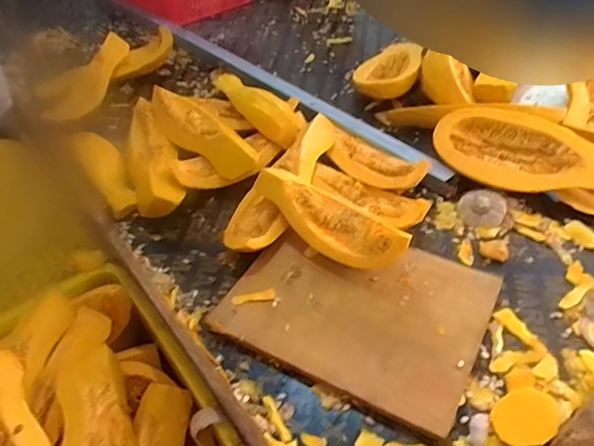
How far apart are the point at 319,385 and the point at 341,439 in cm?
7.5

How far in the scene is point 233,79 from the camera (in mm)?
1207

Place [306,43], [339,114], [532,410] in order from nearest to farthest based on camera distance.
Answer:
[532,410]
[339,114]
[306,43]

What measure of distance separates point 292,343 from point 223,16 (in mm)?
1261

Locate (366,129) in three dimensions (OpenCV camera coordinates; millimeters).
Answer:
(149, -197, 1022)

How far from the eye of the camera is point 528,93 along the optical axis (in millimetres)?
1119

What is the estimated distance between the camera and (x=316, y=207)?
0.820 metres

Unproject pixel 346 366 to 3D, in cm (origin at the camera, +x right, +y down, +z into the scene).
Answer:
(6.9, 19.8, 66.9)

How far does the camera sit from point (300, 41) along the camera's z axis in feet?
4.900

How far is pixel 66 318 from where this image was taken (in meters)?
0.786

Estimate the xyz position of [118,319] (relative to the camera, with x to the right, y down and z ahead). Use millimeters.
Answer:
(-306, 166, 863)

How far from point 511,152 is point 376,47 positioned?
2.134ft

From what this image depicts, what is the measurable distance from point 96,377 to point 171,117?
54.8 cm

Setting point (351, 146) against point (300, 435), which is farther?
point (351, 146)

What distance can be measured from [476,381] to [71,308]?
0.625 m

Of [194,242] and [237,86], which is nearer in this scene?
[194,242]

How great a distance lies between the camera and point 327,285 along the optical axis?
76.6 cm

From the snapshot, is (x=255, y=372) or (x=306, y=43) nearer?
(x=255, y=372)

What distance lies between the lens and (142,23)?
1575 mm

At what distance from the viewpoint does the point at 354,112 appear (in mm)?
1196

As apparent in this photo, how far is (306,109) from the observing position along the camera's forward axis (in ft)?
3.570

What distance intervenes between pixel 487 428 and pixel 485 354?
4.28 inches

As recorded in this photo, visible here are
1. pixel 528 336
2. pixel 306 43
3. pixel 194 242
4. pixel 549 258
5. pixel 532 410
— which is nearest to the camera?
pixel 532 410
